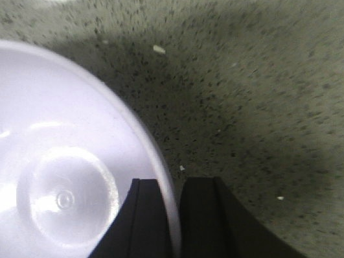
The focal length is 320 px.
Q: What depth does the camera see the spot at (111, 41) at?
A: about 19 centimetres
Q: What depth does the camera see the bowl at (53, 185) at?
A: about 15 centimetres
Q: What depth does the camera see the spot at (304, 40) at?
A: about 19 centimetres
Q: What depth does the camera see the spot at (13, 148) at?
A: about 15 centimetres
